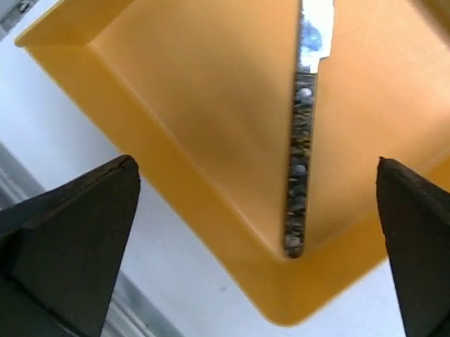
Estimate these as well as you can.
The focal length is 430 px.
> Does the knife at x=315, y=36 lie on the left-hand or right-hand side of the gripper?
Right.
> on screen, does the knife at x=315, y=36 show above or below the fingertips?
Above.
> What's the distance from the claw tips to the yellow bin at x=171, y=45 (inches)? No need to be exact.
About 5 inches.
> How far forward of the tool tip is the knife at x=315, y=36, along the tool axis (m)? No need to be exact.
About 0.11 metres.
